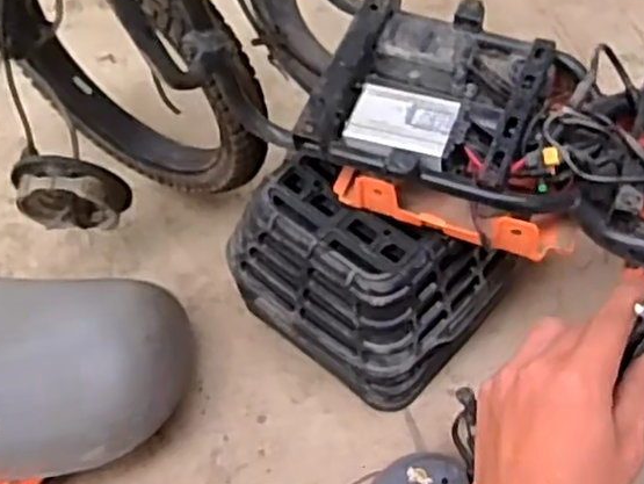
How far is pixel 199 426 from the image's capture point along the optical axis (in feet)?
3.04

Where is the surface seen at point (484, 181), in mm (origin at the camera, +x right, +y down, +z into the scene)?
(151, -54, 704)

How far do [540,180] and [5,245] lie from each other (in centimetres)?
74.1

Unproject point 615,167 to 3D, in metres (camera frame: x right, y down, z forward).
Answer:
(0.270, -0.067, 0.691)

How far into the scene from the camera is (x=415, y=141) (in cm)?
72.4

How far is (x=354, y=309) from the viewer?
76.3 cm

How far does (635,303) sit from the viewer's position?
0.36 meters

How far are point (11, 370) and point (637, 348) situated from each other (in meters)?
0.64

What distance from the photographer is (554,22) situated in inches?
47.81

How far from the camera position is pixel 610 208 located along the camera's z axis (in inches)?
26.79

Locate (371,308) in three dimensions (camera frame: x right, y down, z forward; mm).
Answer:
(51, 66, 752)

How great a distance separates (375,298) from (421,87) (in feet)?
0.74

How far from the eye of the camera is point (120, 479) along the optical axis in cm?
89.9

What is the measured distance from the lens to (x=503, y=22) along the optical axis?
1.24 meters

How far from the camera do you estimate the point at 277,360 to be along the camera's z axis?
95.8cm

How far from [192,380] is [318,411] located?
0.526 ft

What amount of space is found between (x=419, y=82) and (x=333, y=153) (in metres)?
0.13
